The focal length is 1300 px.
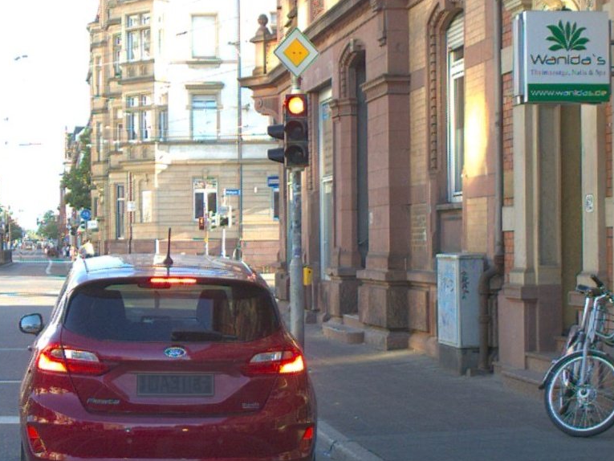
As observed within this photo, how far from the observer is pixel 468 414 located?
11.2 meters

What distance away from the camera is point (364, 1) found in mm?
18350

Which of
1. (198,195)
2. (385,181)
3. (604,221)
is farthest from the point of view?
(198,195)

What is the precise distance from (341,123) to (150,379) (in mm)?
14009

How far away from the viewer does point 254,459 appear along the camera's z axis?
690 cm

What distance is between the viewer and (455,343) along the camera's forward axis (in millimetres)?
14629

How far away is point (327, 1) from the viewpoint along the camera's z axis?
835 inches

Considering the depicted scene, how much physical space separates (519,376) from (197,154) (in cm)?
5337

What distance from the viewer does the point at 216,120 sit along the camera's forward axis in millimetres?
65674

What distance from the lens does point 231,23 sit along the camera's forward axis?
215 feet

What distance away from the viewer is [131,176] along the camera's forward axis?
7024cm

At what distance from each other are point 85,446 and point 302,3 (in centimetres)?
1738

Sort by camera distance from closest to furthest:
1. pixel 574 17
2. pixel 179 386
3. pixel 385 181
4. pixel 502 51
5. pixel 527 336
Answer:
pixel 179 386 → pixel 574 17 → pixel 527 336 → pixel 502 51 → pixel 385 181

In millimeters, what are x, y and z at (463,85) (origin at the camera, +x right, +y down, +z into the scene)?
(2001, -1772, 16895)

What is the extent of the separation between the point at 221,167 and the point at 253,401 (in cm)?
5880

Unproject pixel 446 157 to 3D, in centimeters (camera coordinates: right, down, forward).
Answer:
(177, -88, 1677)

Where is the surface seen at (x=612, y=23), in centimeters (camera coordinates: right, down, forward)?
(261, -169, 1141)

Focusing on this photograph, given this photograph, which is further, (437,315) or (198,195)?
(198,195)

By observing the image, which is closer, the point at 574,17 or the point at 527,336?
the point at 574,17

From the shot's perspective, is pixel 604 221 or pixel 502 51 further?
pixel 502 51

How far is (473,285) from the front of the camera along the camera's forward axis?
47.1 ft

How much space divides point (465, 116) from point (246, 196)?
48.9 meters

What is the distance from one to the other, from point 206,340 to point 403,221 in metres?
10.9
